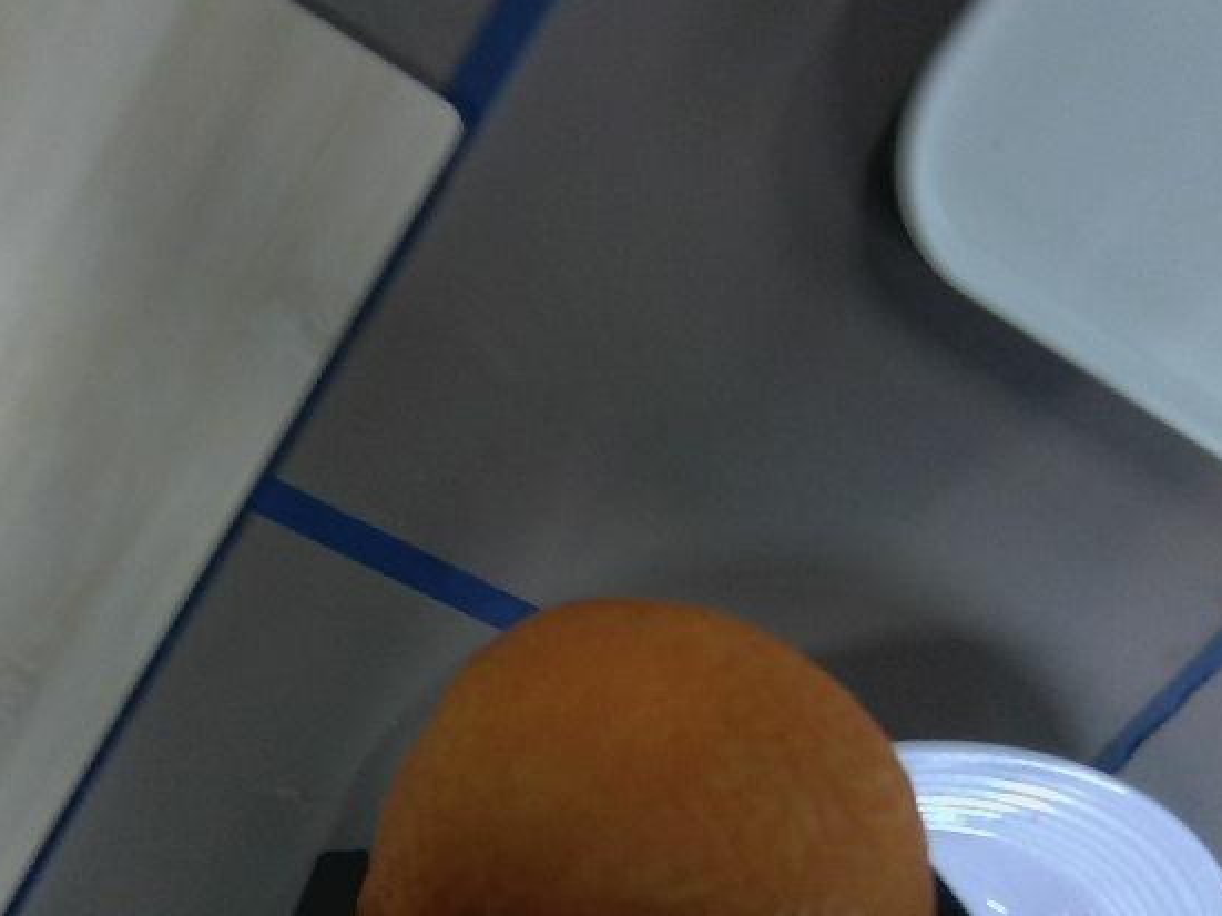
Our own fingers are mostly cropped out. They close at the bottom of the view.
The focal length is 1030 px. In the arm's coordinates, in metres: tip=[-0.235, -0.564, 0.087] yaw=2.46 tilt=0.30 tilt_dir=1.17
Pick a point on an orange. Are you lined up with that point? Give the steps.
Orange: pixel (650, 846)
Spot straight below the gripper: (548, 608)
Offset right in the picture ≈ 0.000 m
Offset up in the picture ≈ 0.035 m, after correcting for the viewing angle (in raw pixels, the point is below the landing spot)
Picture right, in the arm's axes = (cos(yaw), sin(yaw)) = (cos(2.46), sin(2.46)) = (-0.777, 0.630)
Picture up, in the arm's axes = (-sin(yaw), cos(yaw)) = (-0.630, -0.777)
Move = offset right × picture right + offset up × picture up = 0.000 × (-0.777, 0.630) + 0.035 × (-0.630, -0.777) = (-0.022, -0.027) m
New position = tip + move = (-0.235, -0.564) + (-0.022, -0.027) = (-0.257, -0.591) m
Distance to move = √((-0.022)² + (-0.027)²) = 0.035 m
Lined up (within 0.02 m)? 0.035 ≥ 0.02, so no
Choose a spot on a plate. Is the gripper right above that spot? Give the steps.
Plate: pixel (1074, 870)
Spot straight below the gripper: (548, 608)
Offset right in the picture ≈ 0.133 m
Offset up in the picture ≈ -0.071 m
Picture right, in the arm's axes = (cos(yaw), sin(yaw)) = (cos(2.46), sin(2.46)) = (-0.777, 0.630)
Picture up, in the arm's axes = (-sin(yaw), cos(yaw)) = (-0.630, -0.777)
Move = offset right × picture right + offset up × picture up = 0.133 × (-0.777, 0.630) + (-0.071) × (-0.630, -0.777) = (-0.059, 0.139) m
New position = tip + move = (-0.235, -0.564) + (-0.059, 0.139) = (-0.294, -0.425) m
Distance to move = √((-0.059)² + 0.139²) = 0.151 m
Lined up (within 0.02 m)? 0.151 ≥ 0.02, so no
